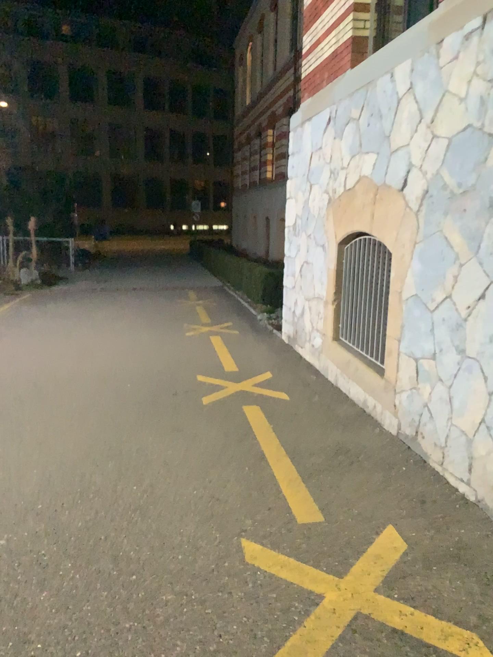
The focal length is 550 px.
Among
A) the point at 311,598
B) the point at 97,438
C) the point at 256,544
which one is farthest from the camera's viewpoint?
the point at 97,438

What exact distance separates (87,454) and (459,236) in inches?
111

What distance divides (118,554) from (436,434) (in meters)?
2.02

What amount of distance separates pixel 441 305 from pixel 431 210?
0.61 metres

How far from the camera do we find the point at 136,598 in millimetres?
2320

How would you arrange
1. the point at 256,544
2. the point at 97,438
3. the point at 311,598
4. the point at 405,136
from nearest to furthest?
1. the point at 311,598
2. the point at 256,544
3. the point at 405,136
4. the point at 97,438

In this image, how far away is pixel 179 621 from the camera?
2195 millimetres

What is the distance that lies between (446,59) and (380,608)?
2.83m

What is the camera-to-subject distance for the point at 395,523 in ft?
9.48

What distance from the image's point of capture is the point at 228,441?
13.3ft

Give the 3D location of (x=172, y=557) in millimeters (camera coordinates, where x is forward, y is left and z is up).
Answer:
(2602, 348, -1119)

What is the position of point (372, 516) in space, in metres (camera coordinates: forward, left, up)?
(2.96, -0.69, -1.05)

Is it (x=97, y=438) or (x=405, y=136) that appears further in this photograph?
(x=97, y=438)

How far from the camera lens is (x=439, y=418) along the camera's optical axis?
3.41 meters

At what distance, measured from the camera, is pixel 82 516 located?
300cm

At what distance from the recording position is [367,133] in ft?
14.4

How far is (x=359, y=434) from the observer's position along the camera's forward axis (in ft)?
13.7

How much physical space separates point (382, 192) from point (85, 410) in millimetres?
3032

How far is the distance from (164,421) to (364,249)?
225 cm

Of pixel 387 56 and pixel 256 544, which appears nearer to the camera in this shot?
pixel 256 544

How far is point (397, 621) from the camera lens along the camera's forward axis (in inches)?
75.5

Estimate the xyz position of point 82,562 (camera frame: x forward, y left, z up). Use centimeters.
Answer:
(257, 77, -113)

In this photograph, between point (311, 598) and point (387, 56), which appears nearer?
point (311, 598)
